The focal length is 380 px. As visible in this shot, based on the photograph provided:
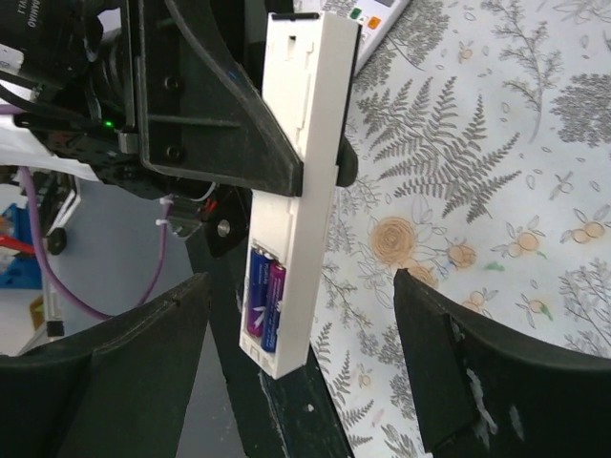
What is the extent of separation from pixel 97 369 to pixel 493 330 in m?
0.086

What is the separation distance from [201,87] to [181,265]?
1.179ft

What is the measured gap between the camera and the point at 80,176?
359 millimetres

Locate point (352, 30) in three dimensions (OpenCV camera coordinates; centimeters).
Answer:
(1.6, -6.9, 12.7)

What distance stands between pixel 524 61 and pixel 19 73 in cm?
32.4

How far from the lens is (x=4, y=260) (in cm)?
179.6

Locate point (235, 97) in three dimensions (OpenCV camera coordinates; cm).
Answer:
(-2.7, -5.3, 14.5)

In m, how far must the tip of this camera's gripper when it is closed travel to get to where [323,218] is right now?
0.026

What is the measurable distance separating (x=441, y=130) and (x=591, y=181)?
109 mm

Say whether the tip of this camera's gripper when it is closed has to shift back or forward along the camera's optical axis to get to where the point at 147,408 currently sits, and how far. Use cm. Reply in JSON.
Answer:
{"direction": "back", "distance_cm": 5.9}

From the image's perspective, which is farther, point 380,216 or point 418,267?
point 380,216

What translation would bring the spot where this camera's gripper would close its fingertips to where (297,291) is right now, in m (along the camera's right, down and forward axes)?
(-0.002, 0.005, 0.010)

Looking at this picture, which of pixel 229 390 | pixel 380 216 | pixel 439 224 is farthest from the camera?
pixel 229 390

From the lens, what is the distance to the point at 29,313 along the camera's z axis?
1.910 metres

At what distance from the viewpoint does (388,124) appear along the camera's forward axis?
12.95 inches

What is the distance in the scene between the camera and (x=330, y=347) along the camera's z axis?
330 millimetres

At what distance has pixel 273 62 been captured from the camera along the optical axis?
0.137 metres

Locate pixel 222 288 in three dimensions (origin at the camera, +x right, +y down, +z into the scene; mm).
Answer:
(-95, 63, 428)

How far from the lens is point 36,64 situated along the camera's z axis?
19.9 cm

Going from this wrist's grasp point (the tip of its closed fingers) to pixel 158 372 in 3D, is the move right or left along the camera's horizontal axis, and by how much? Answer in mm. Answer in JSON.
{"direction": "left", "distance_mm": 37}

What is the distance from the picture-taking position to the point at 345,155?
14.8cm

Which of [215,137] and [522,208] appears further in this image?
[522,208]

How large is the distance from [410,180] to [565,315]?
0.144 metres

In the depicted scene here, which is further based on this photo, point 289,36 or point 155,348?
point 289,36

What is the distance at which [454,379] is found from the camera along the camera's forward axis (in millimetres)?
90

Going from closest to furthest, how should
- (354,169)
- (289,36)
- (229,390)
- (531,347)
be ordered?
(531,347), (289,36), (354,169), (229,390)

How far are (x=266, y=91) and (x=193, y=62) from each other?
0.043 metres
